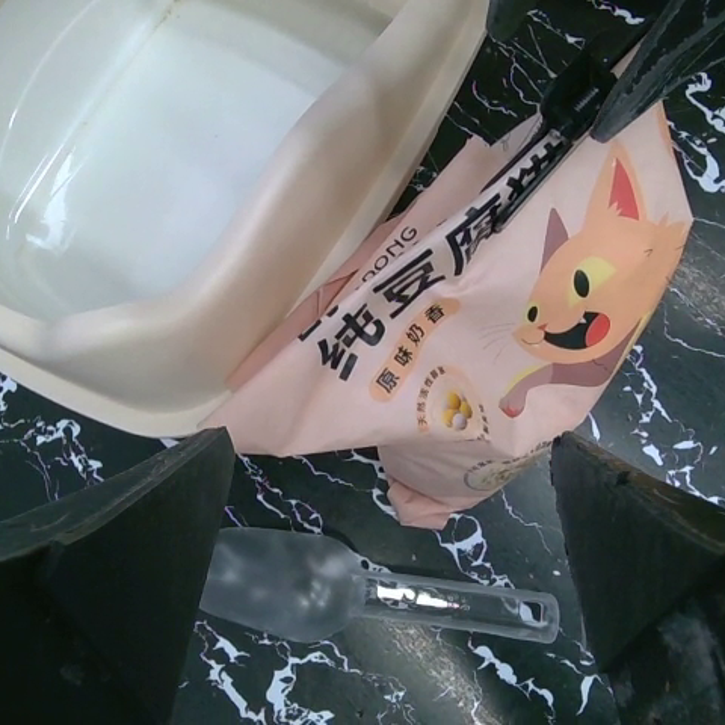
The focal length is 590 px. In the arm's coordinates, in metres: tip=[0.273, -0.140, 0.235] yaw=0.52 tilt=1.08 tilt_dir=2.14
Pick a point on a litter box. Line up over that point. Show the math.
Litter box: pixel (142, 174)
Where the gripper would land: (416, 470)
Gap right in the image: about -0.200 m
Gap up in the image: about 0.209 m
Image right, in the arm's axes = (cos(yaw), sin(yaw)) = (cos(0.52), sin(0.52)) = (0.868, 0.497)
Image up, in the arm's axes = (-sin(yaw), cos(yaw)) = (-0.497, 0.868)
Move = gap right * image right + gap up * image up = -0.200 * (0.868, 0.497) + 0.209 * (-0.497, 0.868) = (-0.277, 0.082) m
New position = tip + move = (0.273, -0.140) + (-0.277, 0.082) = (-0.004, -0.058) m
Distance to move = sqrt((-0.277)^2 + 0.082^2) = 0.289 m
Lined up to begin with (within 0.02 m)? 0.289 >= 0.02, so no
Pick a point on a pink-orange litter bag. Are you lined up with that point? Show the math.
Pink-orange litter bag: pixel (455, 348)
Where the gripper would land: (416, 470)
Gap right in the image: about 0.019 m
Gap up in the image: about 0.050 m
Image right, in the arm's axes = (cos(yaw), sin(yaw)) = (cos(0.52), sin(0.52)) = (0.868, 0.497)
Image up, in the arm's axes = (-sin(yaw), cos(yaw)) = (-0.497, 0.868)
Move = gap right * image right + gap up * image up = 0.019 * (0.868, 0.497) + 0.050 * (-0.497, 0.868) = (-0.008, 0.053) m
New position = tip + move = (0.273, -0.140) + (-0.008, 0.053) = (0.265, -0.087) m
Distance to move = sqrt((-0.008)^2 + 0.053^2) = 0.054 m
Lined up (within 0.02 m)? 0.054 >= 0.02, so no
